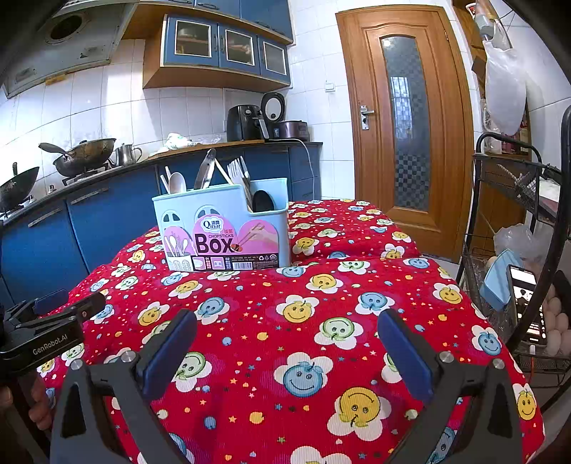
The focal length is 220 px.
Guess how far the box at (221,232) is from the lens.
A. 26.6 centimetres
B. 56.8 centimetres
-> A. 26.6 centimetres
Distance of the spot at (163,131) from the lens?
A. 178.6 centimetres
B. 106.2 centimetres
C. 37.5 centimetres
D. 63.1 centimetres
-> B. 106.2 centimetres
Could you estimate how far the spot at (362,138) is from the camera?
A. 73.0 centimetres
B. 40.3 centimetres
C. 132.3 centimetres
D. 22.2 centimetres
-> C. 132.3 centimetres
